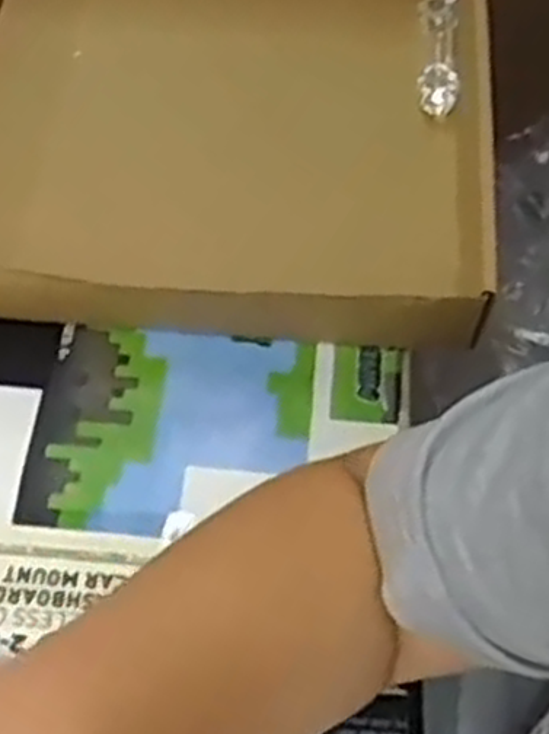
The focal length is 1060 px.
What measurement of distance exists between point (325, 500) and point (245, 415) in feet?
0.379

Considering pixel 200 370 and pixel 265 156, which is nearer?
pixel 200 370

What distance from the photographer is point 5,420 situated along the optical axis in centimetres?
51.7

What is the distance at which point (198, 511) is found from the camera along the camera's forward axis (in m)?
0.491

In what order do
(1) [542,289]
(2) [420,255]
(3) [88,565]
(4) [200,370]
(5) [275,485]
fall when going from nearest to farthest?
(5) [275,485] → (3) [88,565] → (4) [200,370] → (2) [420,255] → (1) [542,289]

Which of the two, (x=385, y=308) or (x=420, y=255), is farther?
(x=420, y=255)

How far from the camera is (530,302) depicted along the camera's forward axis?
0.945 metres

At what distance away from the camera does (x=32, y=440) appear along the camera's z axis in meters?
0.512

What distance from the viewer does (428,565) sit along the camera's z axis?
0.355 metres

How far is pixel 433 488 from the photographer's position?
14.24 inches

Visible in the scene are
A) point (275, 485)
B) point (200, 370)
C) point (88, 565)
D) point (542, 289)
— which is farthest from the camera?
point (542, 289)

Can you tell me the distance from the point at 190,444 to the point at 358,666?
0.515 feet

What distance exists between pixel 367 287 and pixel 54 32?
0.258 meters

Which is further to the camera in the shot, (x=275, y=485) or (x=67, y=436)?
(x=67, y=436)

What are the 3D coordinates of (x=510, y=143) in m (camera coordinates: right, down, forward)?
(0.222, -0.210, 0.988)

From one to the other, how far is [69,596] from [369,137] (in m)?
0.326

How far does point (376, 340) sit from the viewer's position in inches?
20.47

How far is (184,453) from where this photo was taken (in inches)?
19.97

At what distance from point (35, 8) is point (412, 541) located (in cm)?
46.3

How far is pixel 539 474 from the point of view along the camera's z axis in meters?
0.330

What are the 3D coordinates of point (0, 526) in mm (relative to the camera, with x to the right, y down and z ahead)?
(-126, 73, 489)

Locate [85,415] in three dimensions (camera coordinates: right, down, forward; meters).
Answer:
(-0.093, 0.024, 0.517)

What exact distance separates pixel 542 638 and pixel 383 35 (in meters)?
0.397
